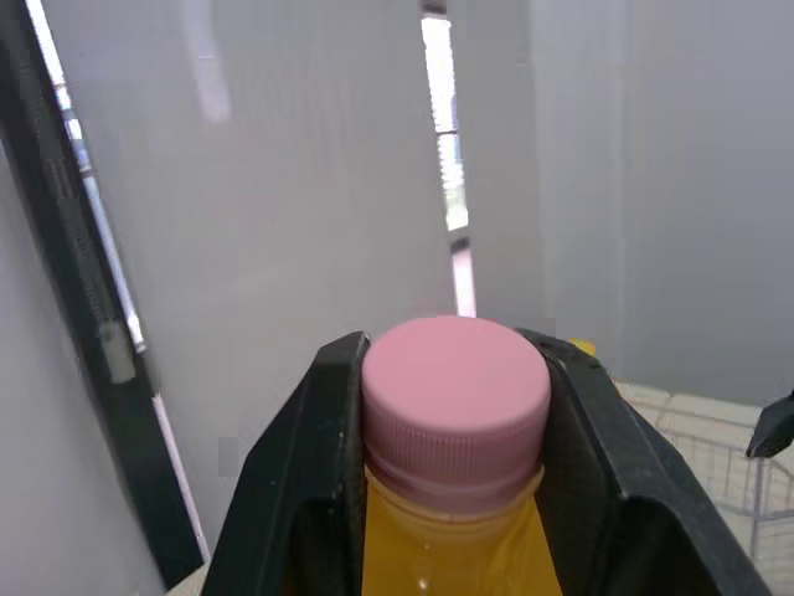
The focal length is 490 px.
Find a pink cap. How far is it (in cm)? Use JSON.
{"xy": [455, 388], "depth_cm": 7.4}
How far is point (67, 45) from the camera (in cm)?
45.8
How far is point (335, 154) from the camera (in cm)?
73.2
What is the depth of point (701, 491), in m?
0.060
